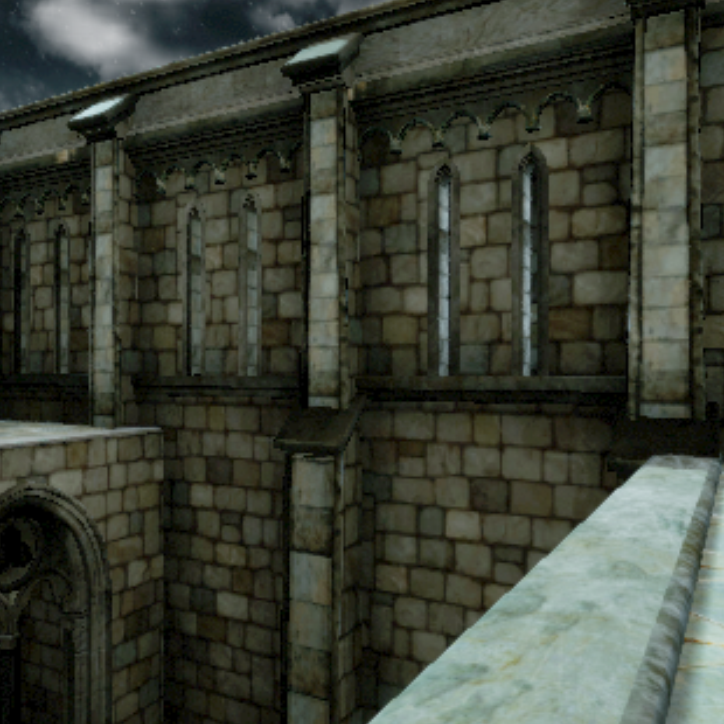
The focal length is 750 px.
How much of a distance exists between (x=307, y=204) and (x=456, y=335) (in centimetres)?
244

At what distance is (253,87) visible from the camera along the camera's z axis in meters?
10.1

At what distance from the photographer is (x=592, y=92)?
27.2ft

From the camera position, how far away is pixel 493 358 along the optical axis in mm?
8737

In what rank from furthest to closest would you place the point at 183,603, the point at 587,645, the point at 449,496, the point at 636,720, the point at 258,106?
the point at 183,603
the point at 258,106
the point at 449,496
the point at 587,645
the point at 636,720

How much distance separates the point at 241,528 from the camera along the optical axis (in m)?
10.1

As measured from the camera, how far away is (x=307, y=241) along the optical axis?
9.26 meters

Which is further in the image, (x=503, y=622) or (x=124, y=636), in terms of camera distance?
(x=124, y=636)

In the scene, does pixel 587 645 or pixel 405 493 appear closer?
pixel 587 645

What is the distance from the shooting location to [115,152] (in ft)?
35.0

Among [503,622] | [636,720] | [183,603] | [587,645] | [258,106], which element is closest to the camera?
[636,720]

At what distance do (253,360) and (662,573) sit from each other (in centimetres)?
783

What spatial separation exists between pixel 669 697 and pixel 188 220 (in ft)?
31.7

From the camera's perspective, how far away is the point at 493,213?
8.75 m

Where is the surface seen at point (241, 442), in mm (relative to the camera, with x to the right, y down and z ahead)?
(-1687, 1102, 10102)

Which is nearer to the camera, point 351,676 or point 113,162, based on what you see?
point 351,676

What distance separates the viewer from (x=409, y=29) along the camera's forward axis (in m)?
9.12

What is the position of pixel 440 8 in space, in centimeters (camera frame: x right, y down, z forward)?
(85, -408, 887)

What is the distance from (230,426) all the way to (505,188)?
15.4ft

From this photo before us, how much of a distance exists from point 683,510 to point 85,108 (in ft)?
34.2

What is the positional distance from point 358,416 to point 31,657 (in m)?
7.51

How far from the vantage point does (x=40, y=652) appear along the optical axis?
38.6 ft

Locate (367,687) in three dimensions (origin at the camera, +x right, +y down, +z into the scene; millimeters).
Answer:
(26, 4024, 9275)
